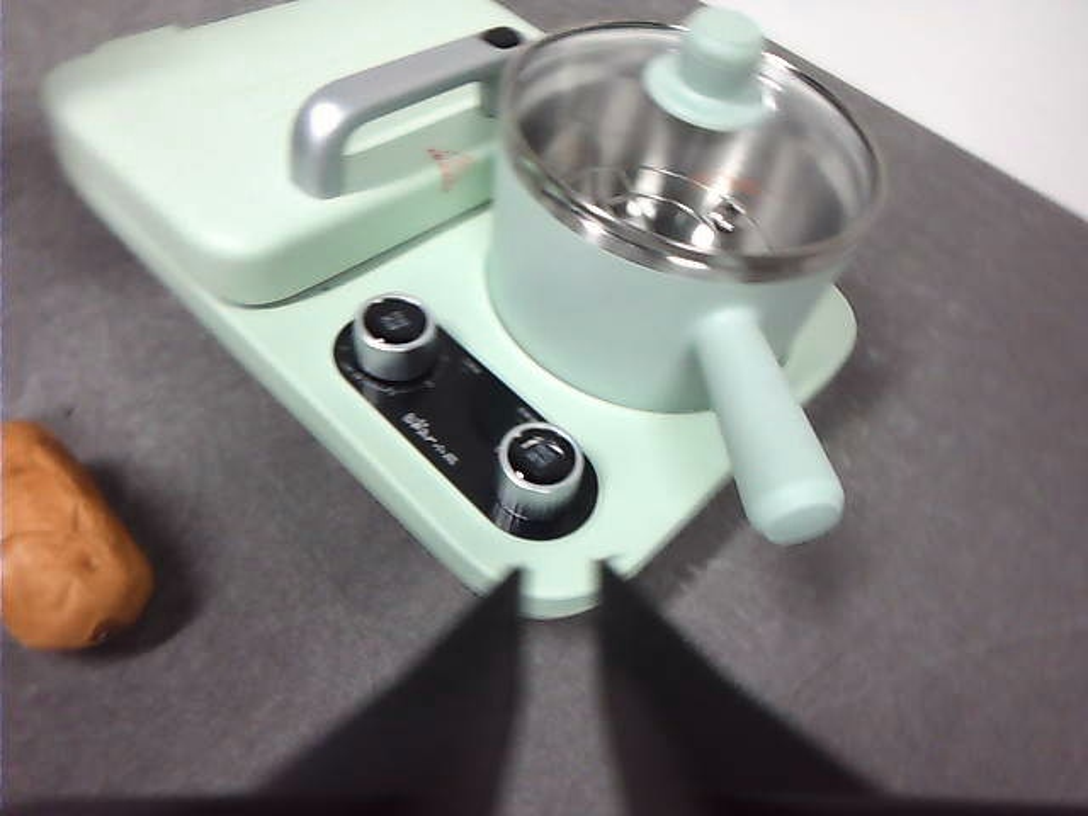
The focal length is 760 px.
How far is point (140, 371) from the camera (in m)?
0.370
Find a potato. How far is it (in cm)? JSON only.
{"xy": [77, 573], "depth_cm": 26.5}
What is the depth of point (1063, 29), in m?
0.556
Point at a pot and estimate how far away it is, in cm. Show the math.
Location: (704, 267)
Endpoints: (536, 359), (766, 53)
Span in pixels = √((766 - 536)² + (359 - 53)²) = 383 px
True span ≈ 15.0 cm
Distance = focal length × true span / span in pixels = 760 × 15.0 / 383 = 29.8 cm
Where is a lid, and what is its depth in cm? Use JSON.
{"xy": [742, 126], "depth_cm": 29.0}
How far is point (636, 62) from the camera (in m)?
0.333
